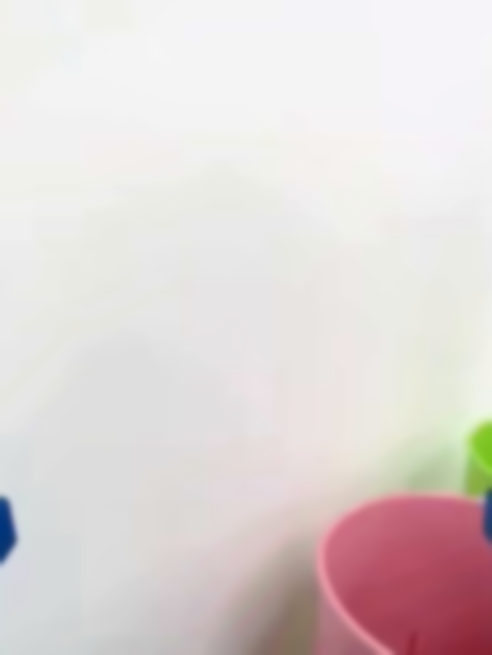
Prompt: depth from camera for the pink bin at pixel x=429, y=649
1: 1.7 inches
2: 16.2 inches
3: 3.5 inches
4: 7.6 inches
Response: 2

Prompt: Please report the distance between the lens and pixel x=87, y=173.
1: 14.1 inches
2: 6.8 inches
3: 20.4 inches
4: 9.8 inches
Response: 4

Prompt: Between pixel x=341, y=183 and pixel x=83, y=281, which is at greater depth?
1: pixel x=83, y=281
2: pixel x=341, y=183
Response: 2

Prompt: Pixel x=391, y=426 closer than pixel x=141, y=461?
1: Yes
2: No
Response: 2

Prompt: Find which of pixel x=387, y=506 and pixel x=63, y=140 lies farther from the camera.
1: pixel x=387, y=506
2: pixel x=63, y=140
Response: 1

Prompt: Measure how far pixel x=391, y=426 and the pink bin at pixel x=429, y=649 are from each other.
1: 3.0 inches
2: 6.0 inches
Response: 2

